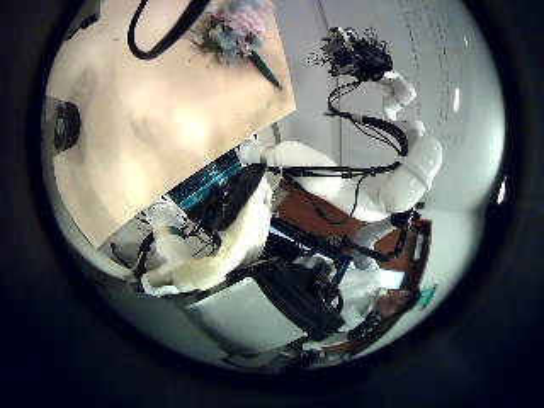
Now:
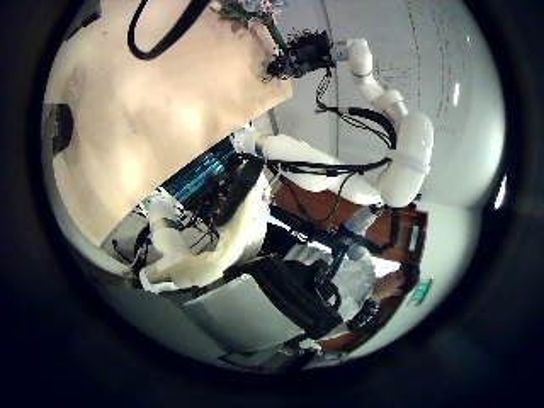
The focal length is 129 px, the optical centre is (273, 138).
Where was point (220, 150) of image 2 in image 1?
[225, 162]
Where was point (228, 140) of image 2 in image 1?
[234, 152]
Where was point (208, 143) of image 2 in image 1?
[213, 154]
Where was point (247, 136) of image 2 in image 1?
[252, 149]
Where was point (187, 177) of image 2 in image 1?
[192, 187]
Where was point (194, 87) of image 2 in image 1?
[201, 100]
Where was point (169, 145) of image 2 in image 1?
[176, 155]
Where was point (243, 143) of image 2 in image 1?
[248, 155]
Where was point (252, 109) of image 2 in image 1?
[256, 123]
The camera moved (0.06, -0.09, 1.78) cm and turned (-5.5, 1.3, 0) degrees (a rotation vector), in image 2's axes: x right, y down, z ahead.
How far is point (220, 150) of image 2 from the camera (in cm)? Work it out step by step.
Same point in image 1: (225, 162)
Lens distortion: small
Corrected for the turn = (225, 162) rotated by (5.5, -1.3, 0) degrees = (222, 150)
Parallax in x = 222 − 220 = 2 px, too small to triangulate
Depth ≈ 50.5 cm
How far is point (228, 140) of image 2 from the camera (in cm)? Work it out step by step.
Same point in image 1: (234, 152)
Lens distortion: small
Corrected for the turn = (234, 152) rotated by (5.5, -1.3, 0) degrees = (231, 140)
Parallax in x = 231 − 228 = 3 px, too small to triangulate
Depth ≈ 52.2 cm
